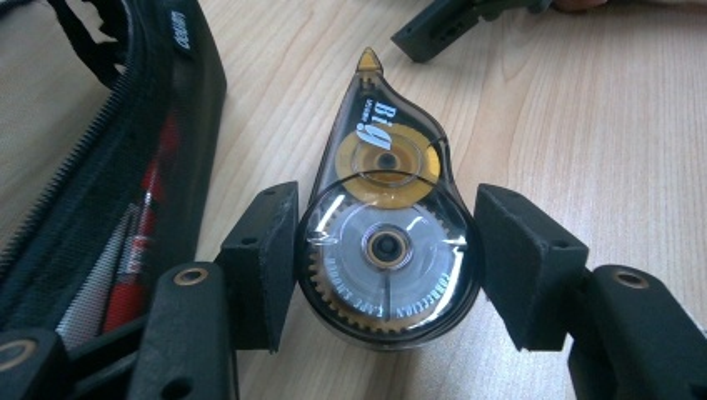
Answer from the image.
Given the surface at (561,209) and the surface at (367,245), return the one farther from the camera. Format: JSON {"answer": "surface at (561,209)"}
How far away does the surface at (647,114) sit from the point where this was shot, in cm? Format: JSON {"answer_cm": 18.4}
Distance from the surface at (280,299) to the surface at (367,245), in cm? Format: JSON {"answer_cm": 2.3}
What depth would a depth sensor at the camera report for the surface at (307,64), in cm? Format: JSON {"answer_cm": 20.8}
